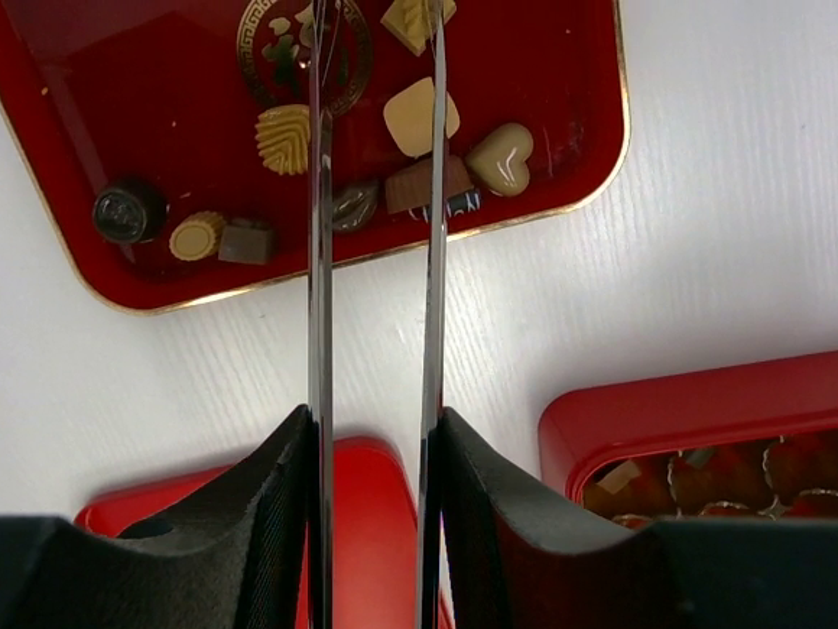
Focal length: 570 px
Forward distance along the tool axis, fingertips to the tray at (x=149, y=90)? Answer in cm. 15.3 cm
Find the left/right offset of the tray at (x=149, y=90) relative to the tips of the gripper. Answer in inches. left by 3.7 in
